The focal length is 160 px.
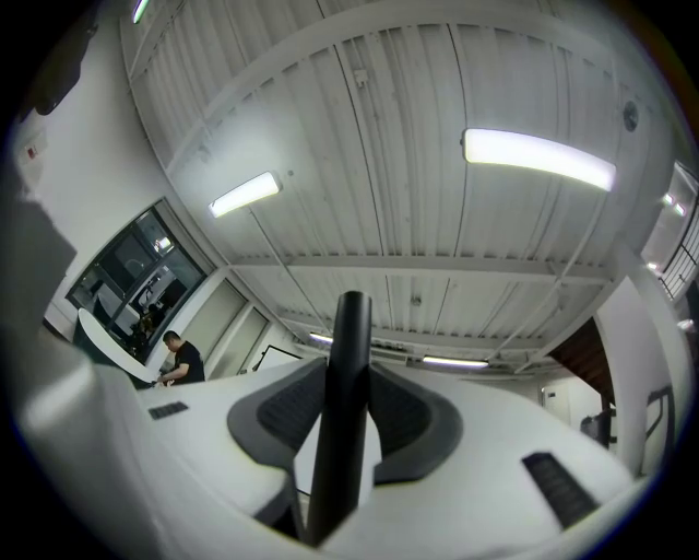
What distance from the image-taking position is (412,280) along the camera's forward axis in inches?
75.45

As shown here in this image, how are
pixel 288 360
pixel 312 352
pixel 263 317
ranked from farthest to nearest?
pixel 312 352, pixel 263 317, pixel 288 360

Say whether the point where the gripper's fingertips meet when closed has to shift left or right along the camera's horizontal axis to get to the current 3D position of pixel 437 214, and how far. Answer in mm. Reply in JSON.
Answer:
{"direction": "right", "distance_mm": 773}

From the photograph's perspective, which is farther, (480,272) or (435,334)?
(435,334)

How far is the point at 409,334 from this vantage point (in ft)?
9.272

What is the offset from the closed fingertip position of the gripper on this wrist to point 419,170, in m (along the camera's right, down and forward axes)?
(0.549, -0.870, 0.954)

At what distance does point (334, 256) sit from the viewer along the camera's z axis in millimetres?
2013

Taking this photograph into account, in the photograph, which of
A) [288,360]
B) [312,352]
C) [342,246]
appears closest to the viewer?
[288,360]

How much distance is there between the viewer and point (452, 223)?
127.1cm

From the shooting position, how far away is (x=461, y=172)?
0.954 metres

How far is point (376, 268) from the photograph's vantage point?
1687mm

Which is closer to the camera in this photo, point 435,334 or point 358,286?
point 358,286

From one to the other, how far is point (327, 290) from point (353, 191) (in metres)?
1.691

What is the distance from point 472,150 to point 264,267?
2.666m

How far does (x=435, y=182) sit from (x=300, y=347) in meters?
4.944

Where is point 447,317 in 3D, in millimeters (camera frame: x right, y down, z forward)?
(1490, 609, 2227)

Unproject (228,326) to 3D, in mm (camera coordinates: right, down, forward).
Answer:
(-2602, 1065, 3022)

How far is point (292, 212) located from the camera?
1736 millimetres

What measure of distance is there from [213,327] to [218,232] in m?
1.896

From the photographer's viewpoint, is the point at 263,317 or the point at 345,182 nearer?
the point at 345,182

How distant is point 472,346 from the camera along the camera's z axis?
90.52 inches

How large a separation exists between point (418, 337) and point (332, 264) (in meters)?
2.072

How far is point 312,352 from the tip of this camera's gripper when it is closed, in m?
5.238

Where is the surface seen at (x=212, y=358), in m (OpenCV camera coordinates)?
(-2.726, 1.617, 2.522)

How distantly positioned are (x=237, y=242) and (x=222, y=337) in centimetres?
204.1

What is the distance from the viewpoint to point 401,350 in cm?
343.4

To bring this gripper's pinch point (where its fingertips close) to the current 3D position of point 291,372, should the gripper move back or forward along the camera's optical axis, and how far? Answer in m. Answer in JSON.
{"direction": "back", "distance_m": 0.026}
